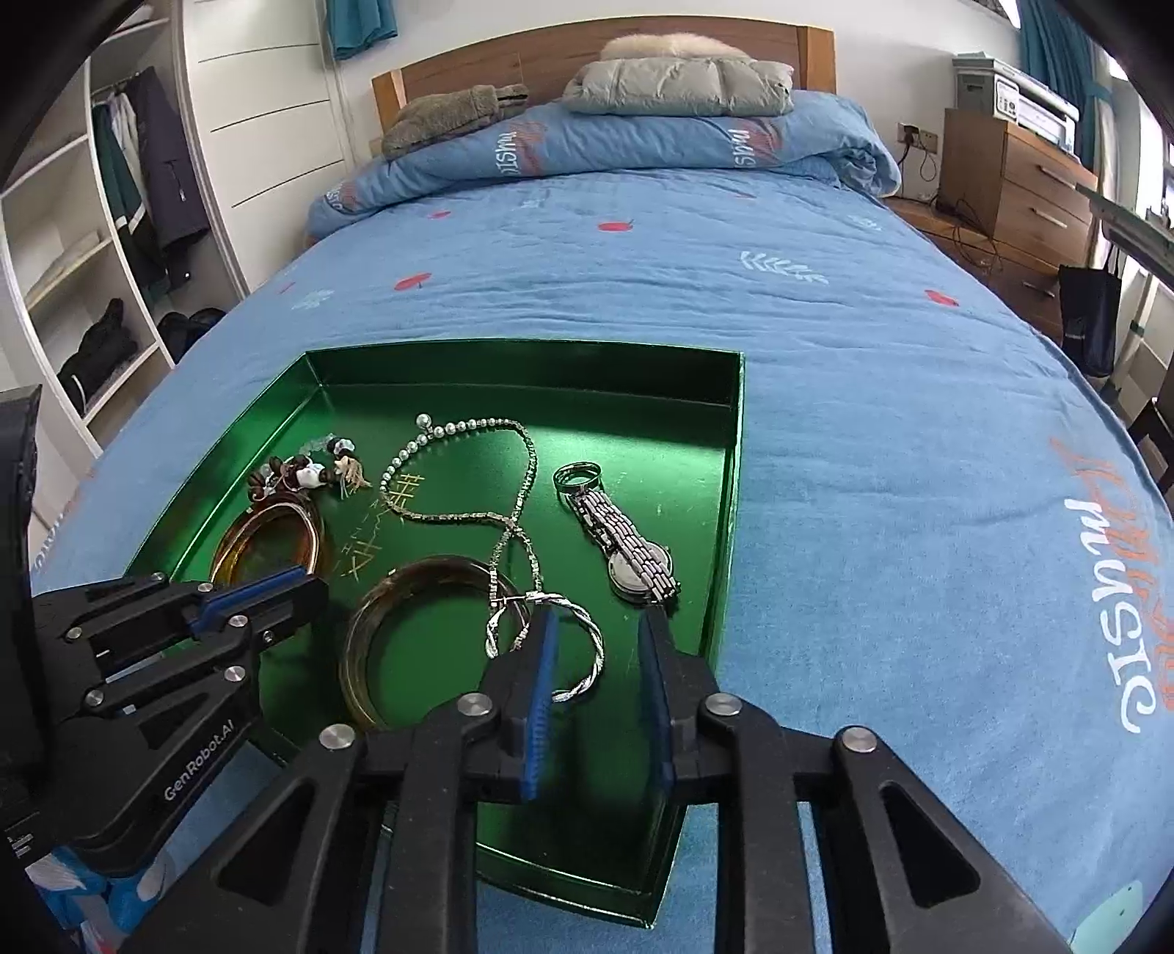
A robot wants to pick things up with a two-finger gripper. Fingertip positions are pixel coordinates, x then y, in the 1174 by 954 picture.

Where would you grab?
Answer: [[564, 550], [648, 514]]

